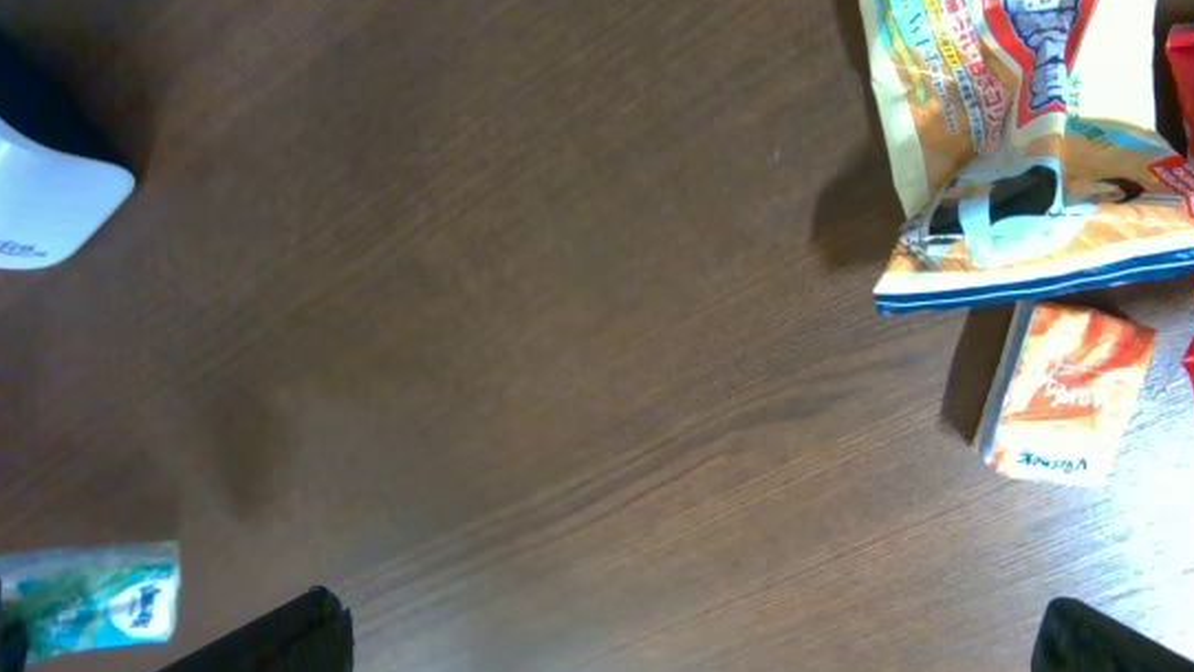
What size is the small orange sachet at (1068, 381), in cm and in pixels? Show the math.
Actual span ≈ 7.6 cm
Opposite edges: (1037, 478), (1091, 310)
Apparent span = √((1091 - 1037)² + (478 - 310)²) = 176 px
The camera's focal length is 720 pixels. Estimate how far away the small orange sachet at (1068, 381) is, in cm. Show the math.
Depth = focal length · actual span / apparent span = 720 · 7.6 / 176 = 31.1 cm
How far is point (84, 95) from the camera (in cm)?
37.7
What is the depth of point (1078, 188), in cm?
25.8
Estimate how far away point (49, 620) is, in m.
0.342
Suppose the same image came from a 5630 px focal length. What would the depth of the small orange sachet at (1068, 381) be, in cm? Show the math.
Depth = focal length · actual span / apparent span = 5630 · 7.6 / 176 = 243.1 cm
